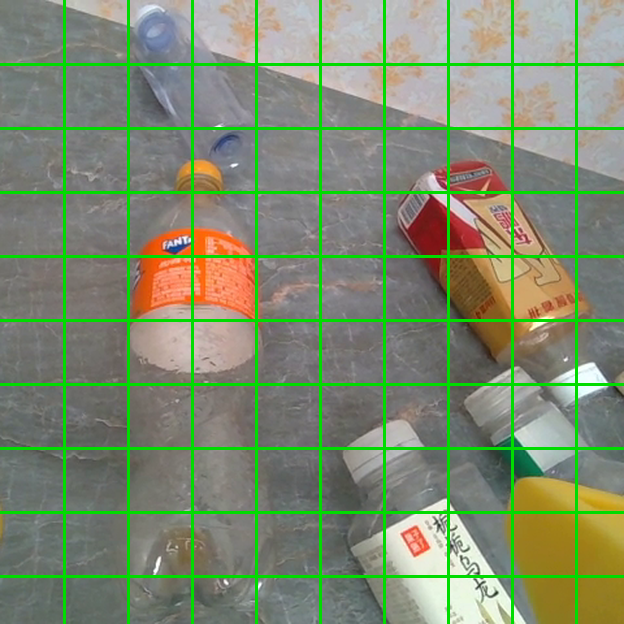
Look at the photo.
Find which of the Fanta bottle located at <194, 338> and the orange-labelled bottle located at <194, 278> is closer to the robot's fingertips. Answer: the Fanta bottle
